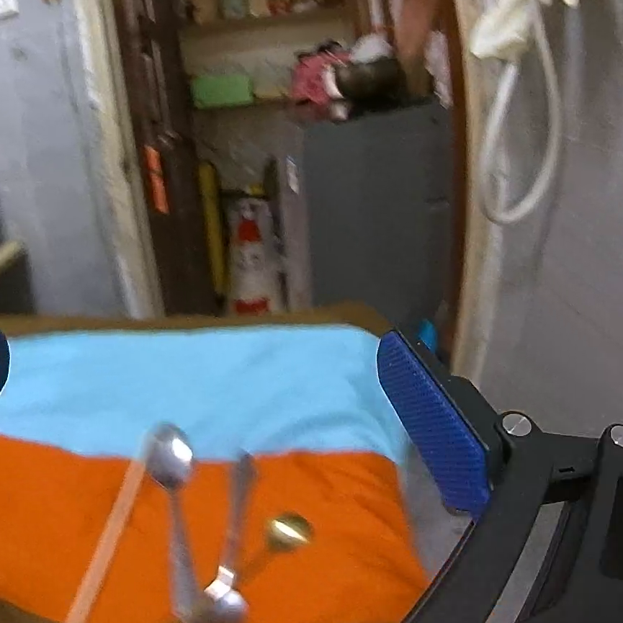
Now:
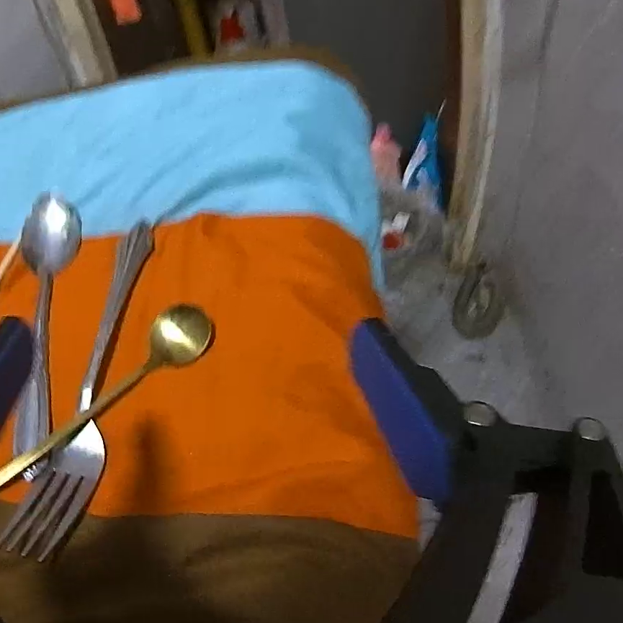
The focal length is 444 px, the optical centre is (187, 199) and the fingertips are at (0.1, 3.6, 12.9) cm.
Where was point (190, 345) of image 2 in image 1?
[298, 536]
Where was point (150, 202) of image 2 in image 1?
[252, 439]
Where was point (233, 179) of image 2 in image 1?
[313, 425]
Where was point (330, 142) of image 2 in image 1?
[377, 396]
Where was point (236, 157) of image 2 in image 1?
[315, 408]
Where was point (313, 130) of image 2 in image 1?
[366, 388]
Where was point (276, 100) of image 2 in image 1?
[338, 361]
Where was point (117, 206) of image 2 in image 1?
[222, 439]
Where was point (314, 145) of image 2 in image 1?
[367, 400]
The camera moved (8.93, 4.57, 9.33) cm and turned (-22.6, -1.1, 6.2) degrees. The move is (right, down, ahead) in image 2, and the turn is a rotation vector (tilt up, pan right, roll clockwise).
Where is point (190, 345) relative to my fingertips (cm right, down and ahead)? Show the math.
In image 1: (298, 536)
Lens distortion: too large to triangulate
Estimated depth ≈ 17.4 cm
Right of the camera ≈ 0.1 cm
Down from the camera ≈ 5.9 cm
Offset = (right, down, depth) − fingertips = (0.1, 5.9, 17.4) − (0.1, 3.6, 12.9) = (0.0, 2.3, 4.5) cm
Is that point where the fingertips would close? no
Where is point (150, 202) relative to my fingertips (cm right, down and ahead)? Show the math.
In image 1: (252, 439)
Lens distortion: too large to triangulate
Estimated depth ≈ 25.5 cm
Right of the camera = (x − centre x) × depth ÷ focal length = (150 − 187) × 25.5 ÷ 444 = -2.1 cm
Down from the camera = (y − centre y) × depth ÷ focal length = (202 − 199) × 25.5 ÷ 444 = 0.2 cm
Offset = (right, down, depth) − fingertips = (-2.1, 0.2, 25.5) − (0.1, 3.6, 12.9) = (-2.2, -3.4, 12.6) cm
Is that point where the fingertips would close? no
